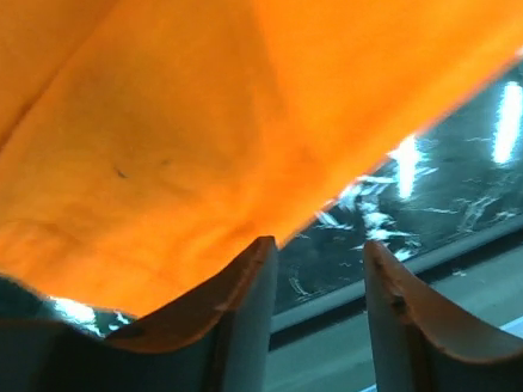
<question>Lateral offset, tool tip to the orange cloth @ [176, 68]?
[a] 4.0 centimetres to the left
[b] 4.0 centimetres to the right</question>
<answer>[a]</answer>
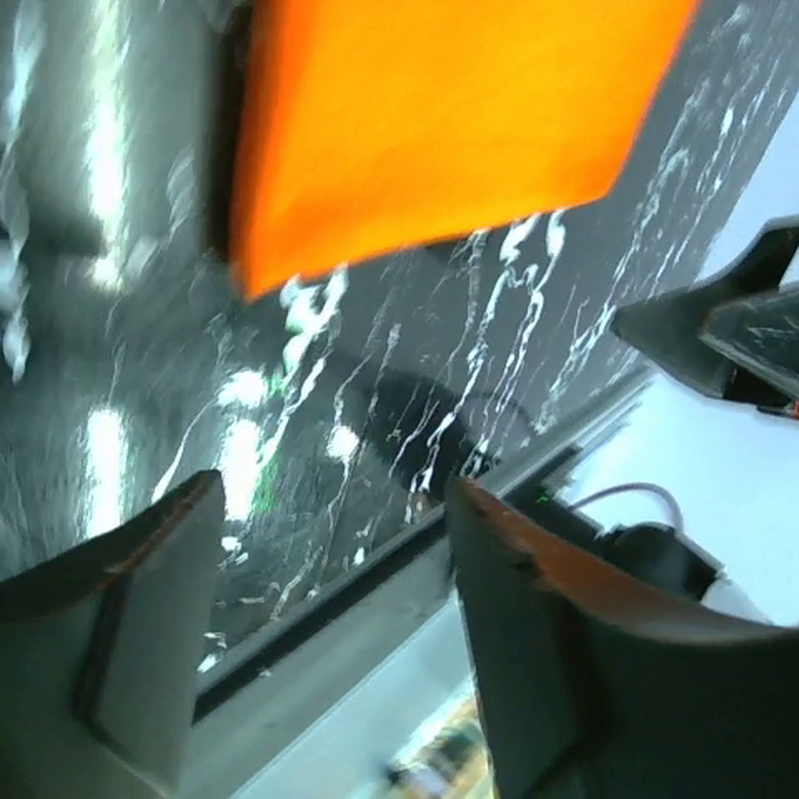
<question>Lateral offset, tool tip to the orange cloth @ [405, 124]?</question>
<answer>1.7 centimetres to the right</answer>
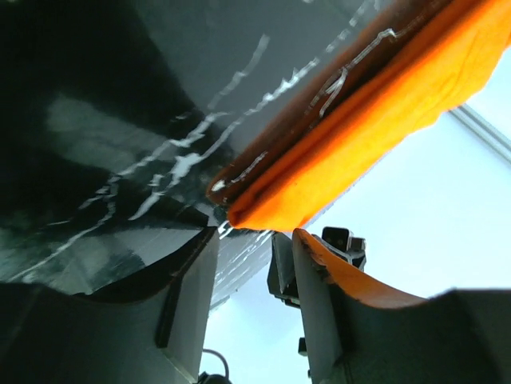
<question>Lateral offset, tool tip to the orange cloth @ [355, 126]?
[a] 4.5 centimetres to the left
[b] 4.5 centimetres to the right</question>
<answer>[b]</answer>
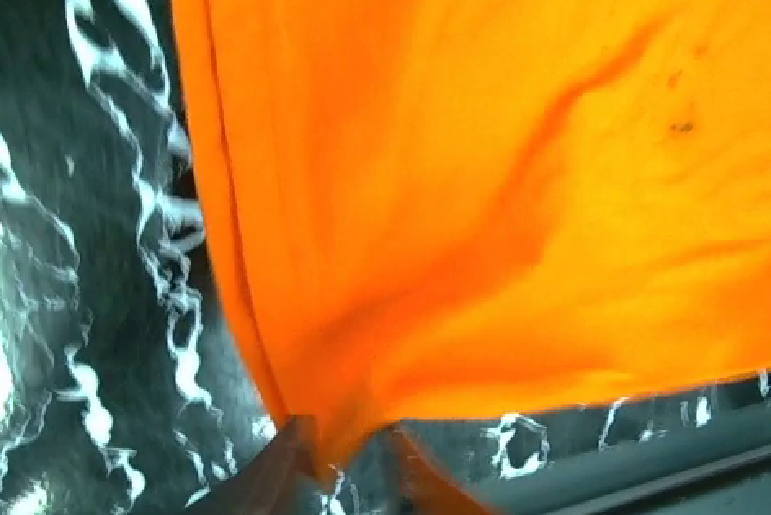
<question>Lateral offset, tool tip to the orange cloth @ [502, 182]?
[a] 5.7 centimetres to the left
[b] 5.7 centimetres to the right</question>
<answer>[b]</answer>
